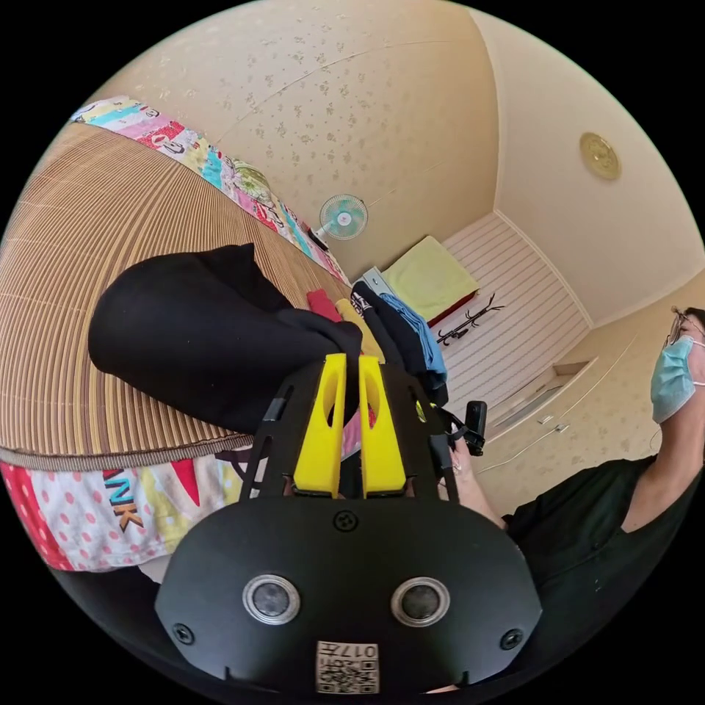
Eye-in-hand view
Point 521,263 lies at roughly 242 cm from the camera.
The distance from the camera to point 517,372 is 240 cm.
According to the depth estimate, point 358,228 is 156 cm from the camera.
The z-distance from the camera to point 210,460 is 18 cm.
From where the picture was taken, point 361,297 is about 70 cm away.
